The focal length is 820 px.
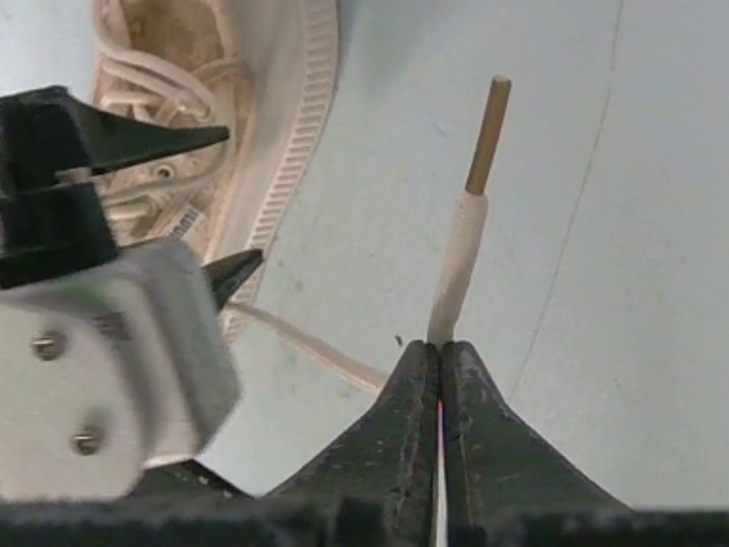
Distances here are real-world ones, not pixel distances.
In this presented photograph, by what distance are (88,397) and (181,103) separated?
199mm

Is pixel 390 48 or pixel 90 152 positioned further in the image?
pixel 390 48

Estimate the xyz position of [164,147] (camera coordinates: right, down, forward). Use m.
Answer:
(-0.065, -0.041, 0.274)

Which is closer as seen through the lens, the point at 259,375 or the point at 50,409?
the point at 50,409

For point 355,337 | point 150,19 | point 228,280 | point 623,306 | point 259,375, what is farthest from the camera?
point 259,375

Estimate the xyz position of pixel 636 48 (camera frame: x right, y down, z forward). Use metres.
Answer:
(0.099, -0.082, 0.287)

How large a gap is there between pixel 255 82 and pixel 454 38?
0.081 meters

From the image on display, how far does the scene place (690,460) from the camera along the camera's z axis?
32.5 cm

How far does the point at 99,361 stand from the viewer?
15.4cm

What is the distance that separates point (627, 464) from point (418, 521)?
29.3 centimetres

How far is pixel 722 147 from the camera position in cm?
28.2

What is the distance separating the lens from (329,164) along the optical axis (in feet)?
1.236

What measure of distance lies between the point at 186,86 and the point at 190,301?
0.185 metres

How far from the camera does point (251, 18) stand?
315 mm

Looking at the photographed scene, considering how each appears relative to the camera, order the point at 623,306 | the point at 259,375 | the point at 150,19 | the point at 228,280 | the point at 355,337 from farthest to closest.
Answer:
the point at 259,375
the point at 355,337
the point at 150,19
the point at 623,306
the point at 228,280

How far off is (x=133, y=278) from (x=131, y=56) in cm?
20.8

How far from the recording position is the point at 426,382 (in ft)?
0.391

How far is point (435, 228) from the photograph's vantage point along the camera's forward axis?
0.356m

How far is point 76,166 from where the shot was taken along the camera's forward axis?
8.14 inches

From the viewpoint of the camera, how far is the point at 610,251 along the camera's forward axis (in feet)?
1.040

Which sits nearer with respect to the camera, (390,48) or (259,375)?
(390,48)

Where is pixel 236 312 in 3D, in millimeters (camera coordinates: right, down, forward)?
(-65, 20, 436)

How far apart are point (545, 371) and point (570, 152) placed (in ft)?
0.316
